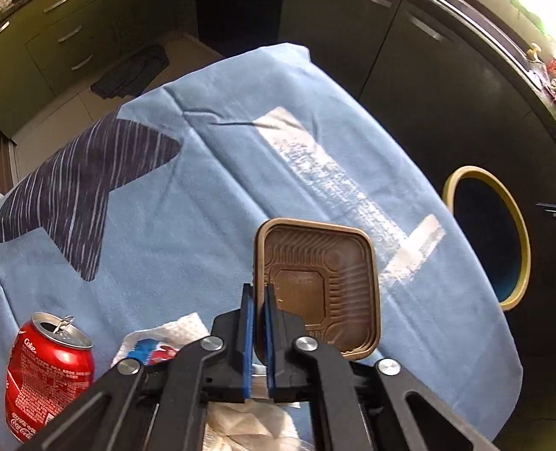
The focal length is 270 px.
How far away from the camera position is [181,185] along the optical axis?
211 millimetres

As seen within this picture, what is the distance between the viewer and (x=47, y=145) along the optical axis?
3.224 ft

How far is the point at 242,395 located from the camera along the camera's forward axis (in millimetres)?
64

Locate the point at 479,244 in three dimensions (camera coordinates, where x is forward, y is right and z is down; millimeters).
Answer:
(423, 414, 37)

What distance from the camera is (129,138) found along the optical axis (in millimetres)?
206

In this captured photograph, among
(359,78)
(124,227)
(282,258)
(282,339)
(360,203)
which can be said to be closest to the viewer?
(282,339)

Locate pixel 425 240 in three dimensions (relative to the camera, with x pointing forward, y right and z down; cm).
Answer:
(22.8, 14.3, 1.4)

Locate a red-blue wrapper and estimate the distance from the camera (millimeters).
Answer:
[143,351], 138 millimeters

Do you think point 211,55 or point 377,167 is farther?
point 211,55

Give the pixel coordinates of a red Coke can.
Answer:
[47, 379]

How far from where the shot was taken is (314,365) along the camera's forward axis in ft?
0.23

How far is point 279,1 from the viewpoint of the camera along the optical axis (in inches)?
26.64

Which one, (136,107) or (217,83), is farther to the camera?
(217,83)

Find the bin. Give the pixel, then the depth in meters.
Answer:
(475,168), 0.341 meters

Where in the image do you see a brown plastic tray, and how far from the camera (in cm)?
[324,285], 14.5 cm

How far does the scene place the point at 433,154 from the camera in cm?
68.6

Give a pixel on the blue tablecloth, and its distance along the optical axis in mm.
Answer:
[215, 161], 221 mm

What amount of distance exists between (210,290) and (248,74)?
0.713 feet

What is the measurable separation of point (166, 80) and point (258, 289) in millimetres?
1461

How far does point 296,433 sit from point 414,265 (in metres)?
0.17

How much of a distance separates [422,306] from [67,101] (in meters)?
1.82

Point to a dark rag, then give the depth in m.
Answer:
(131, 71), 1.181 m

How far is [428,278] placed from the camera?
216 mm
